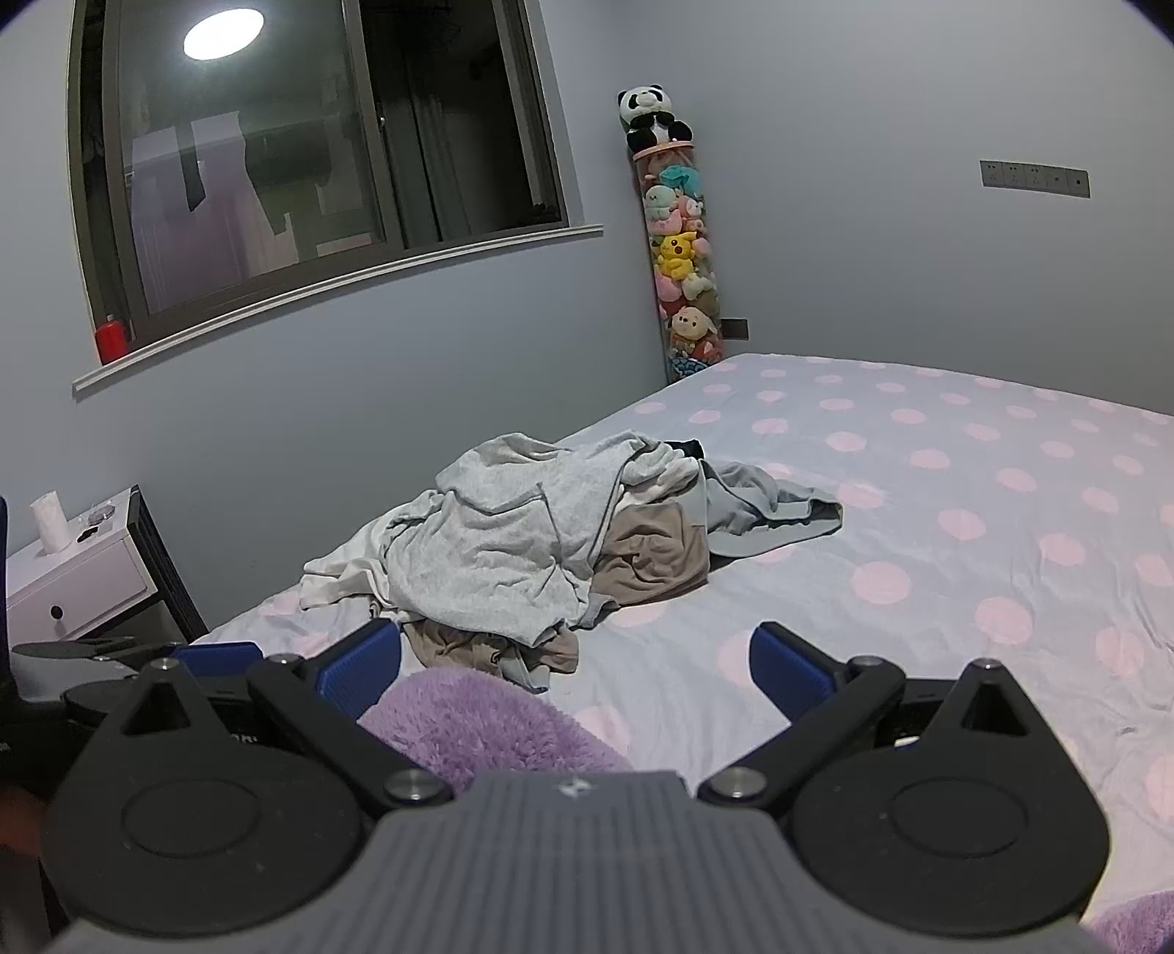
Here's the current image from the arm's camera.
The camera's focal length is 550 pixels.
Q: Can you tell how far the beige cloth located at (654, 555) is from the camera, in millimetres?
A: 576 mm.
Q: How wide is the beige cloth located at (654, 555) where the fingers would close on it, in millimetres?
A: 119 mm.
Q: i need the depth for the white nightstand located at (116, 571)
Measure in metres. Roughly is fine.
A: 0.80 m.
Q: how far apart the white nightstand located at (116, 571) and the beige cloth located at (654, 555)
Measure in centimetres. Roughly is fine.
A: 105 cm.
